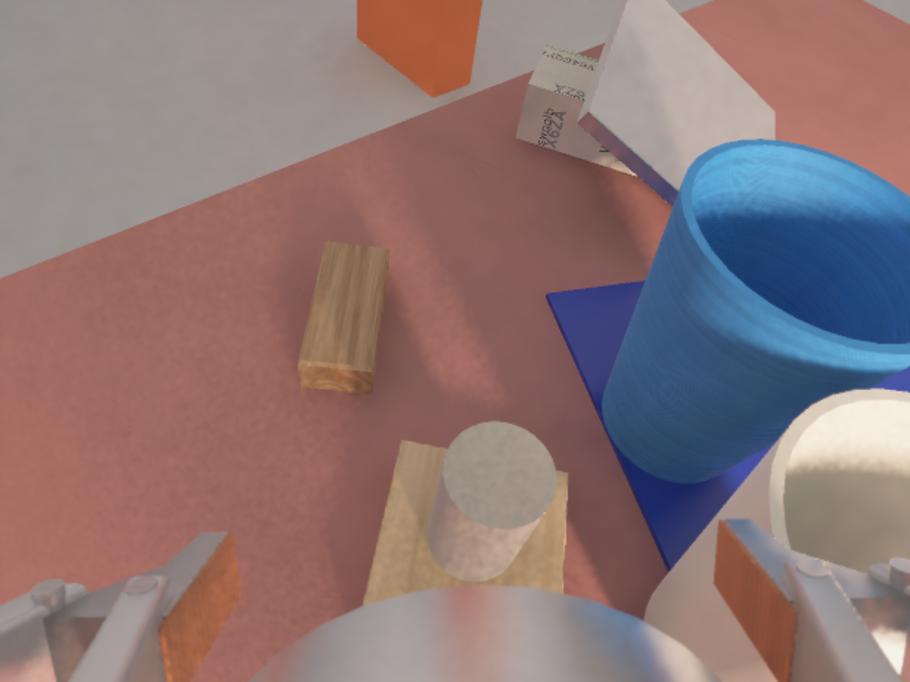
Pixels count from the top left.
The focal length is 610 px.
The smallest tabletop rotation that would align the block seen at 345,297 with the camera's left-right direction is 88 deg.
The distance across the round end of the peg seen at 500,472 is 0.031 metres.
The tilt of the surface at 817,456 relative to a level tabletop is 83 deg.
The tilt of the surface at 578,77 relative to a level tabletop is 0 deg.
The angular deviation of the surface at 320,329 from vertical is 90 deg.
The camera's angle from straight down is 37 deg.
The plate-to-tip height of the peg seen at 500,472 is 0.049 metres.
